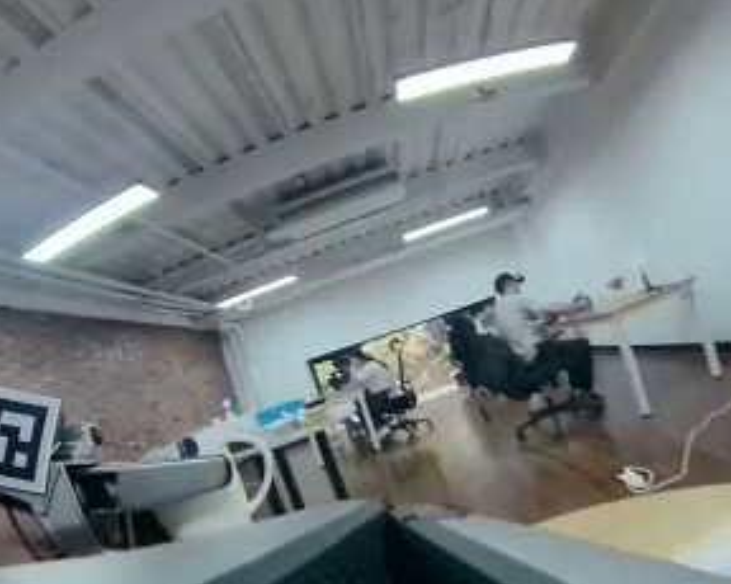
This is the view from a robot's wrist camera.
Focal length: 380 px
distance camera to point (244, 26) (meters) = 1.95
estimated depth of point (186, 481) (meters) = 0.25
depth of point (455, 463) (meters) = 2.79
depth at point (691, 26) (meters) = 1.80
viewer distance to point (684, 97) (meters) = 2.15
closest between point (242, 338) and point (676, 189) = point (676, 189)
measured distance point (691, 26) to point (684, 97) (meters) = 0.53
